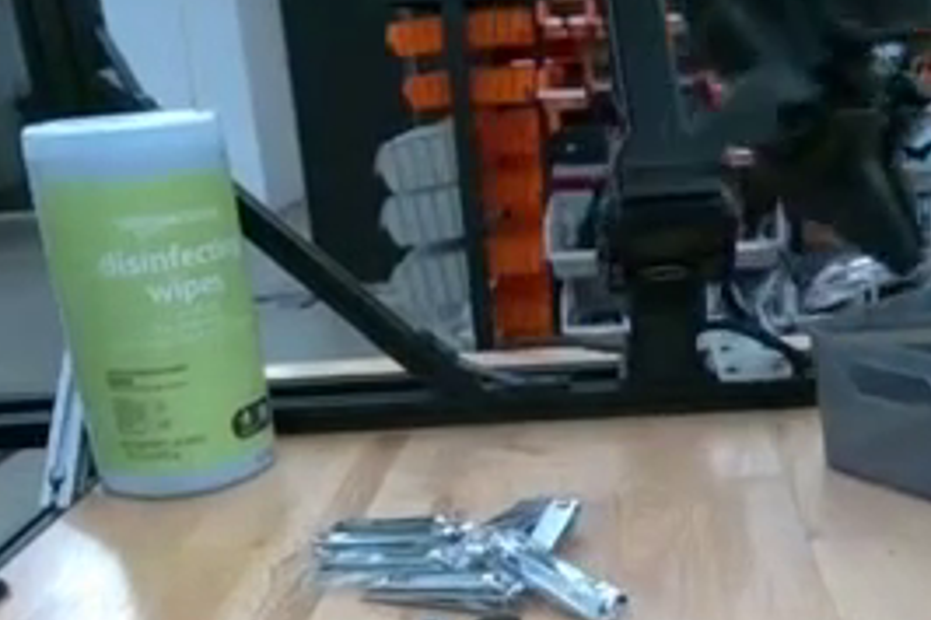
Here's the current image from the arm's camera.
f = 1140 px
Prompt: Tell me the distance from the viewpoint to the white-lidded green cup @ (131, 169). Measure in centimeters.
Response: 59.2 centimeters

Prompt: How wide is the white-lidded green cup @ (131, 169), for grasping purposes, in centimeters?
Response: 10.0 centimeters

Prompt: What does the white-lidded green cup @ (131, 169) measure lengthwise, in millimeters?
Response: 207 millimeters

